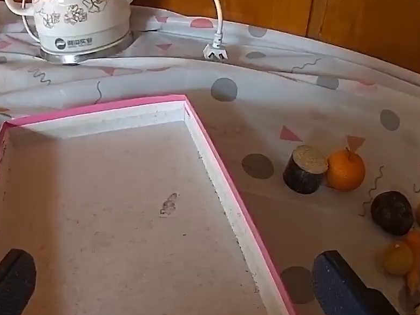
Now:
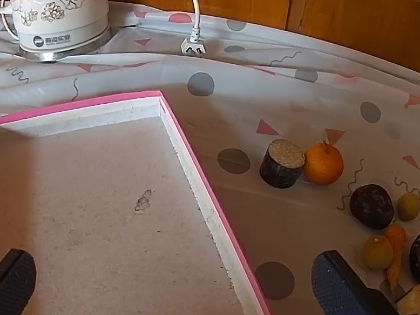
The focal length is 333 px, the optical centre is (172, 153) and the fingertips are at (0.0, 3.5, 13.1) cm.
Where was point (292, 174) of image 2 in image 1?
[315, 180]
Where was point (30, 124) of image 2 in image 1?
[53, 126]
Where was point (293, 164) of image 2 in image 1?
[317, 170]
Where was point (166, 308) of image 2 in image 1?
[191, 311]
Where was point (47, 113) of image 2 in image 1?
[70, 115]
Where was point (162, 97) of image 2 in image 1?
[187, 101]
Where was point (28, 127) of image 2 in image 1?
[51, 129]
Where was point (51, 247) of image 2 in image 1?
[75, 249]
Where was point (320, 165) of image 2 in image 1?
[342, 171]
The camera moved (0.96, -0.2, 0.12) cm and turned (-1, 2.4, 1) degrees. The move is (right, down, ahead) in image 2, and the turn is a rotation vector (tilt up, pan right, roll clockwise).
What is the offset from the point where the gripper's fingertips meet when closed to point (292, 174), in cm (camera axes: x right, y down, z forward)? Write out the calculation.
In image 1: (315, 180)
Lens distortion: too large to triangulate
Estimated depth ≈ 26.8 cm
Right of the camera ≈ 10.1 cm
Down from the camera ≈ 1.7 cm
Offset = (right, down, depth) - fingertips = (10.1, 1.7, 26.8) - (0.0, 3.5, 13.1) = (10.1, -1.8, 13.7) cm
Between the fingers? no
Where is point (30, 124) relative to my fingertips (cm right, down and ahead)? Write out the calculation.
In image 1: (53, 126)
Lens distortion: too large to triangulate
Estimated depth ≈ 30.5 cm
Right of the camera ≈ -14.0 cm
Down from the camera ≈ -2.9 cm
Offset = (right, down, depth) - fingertips = (-14.0, -2.9, 30.5) - (0.0, 3.5, 13.1) = (-14.0, -6.4, 17.4) cm
Between the fingers? no
